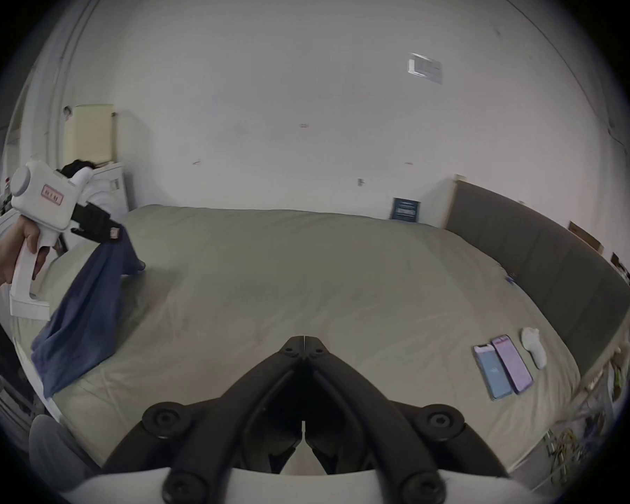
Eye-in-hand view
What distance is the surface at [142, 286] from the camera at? 39.0 centimetres
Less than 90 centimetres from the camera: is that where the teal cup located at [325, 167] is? There isn't a teal cup in this view.
